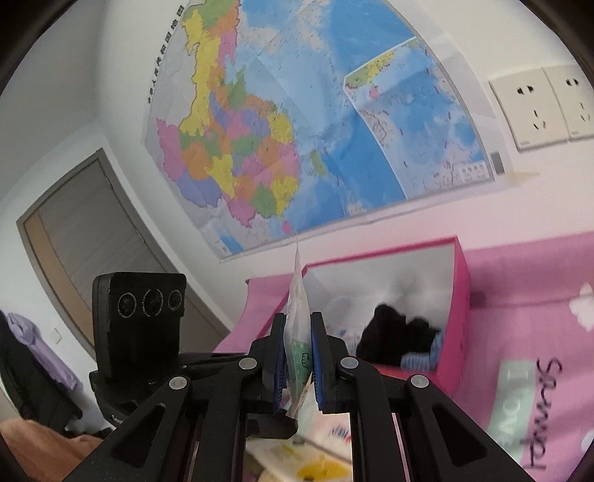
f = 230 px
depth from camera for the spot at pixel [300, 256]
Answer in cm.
53.3 cm
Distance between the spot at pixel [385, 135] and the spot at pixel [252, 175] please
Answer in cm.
29.0 cm
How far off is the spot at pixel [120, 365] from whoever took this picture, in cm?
10.6 cm
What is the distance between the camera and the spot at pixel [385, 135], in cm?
24.7 cm
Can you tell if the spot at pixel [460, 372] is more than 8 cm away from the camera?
yes
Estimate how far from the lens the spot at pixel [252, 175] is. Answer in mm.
448 mm
